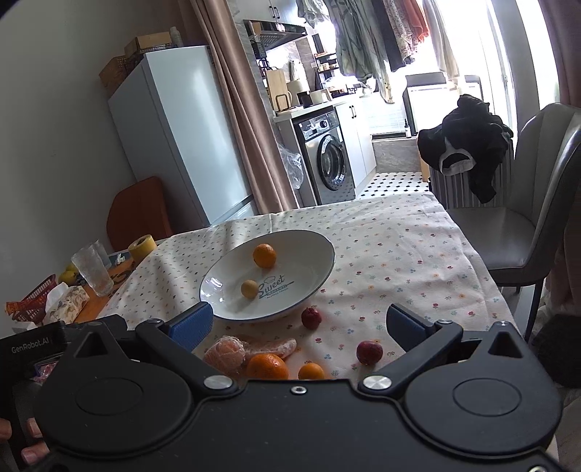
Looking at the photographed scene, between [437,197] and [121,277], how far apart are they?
1.323m

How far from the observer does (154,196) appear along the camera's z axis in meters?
1.150

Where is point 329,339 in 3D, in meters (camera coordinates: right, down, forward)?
(0.035, 0.112, 0.287)

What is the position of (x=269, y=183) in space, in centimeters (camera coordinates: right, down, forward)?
(-14.9, -29.4, 139.1)

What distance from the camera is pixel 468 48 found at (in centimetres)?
134.3

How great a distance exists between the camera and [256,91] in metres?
1.254

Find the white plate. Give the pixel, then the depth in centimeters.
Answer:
[291, 309], 29.8 centimeters

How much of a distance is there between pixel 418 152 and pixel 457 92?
0.921m

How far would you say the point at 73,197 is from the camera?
1.022 m

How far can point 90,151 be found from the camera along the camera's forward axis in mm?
1074

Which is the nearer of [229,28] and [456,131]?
[456,131]

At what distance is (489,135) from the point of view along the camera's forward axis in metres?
0.844

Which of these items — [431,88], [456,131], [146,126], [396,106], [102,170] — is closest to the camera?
[456,131]

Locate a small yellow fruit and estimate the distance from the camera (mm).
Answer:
(248,289), 374 mm

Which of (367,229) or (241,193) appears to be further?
(241,193)

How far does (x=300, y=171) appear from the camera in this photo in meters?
1.675

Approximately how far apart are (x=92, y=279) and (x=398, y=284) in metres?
0.662

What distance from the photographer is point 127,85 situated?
3.091ft

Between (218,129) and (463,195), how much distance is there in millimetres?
1216
